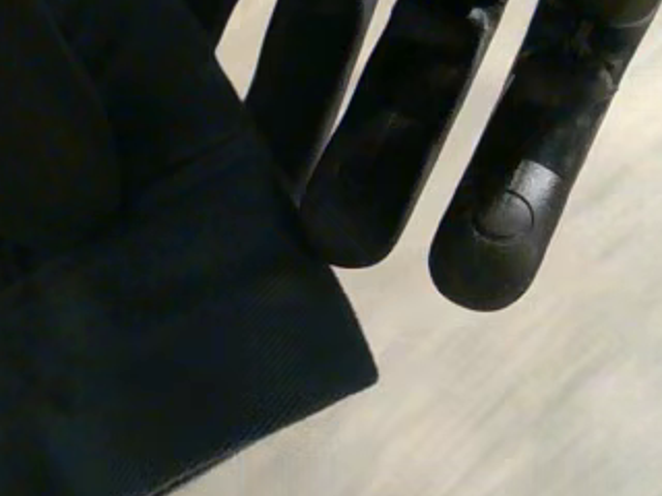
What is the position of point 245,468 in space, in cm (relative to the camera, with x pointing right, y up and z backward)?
(-5.0, -12.9, -46.9)

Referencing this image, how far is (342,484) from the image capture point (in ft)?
1.54

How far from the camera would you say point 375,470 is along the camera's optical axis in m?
0.47

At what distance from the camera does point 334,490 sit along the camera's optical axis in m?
0.47

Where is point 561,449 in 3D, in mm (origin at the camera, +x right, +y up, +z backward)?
(133, -118, -488)

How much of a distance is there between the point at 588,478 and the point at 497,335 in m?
0.10

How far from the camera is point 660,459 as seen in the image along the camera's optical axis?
49.0 centimetres

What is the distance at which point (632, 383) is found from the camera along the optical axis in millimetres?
503

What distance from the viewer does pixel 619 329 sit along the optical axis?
513 millimetres

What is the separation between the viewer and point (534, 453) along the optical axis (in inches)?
19.11

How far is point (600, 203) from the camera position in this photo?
1.768 feet

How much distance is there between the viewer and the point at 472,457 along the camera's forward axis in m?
0.48

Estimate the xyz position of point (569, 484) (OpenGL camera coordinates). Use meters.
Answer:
(0.136, -0.137, -0.481)
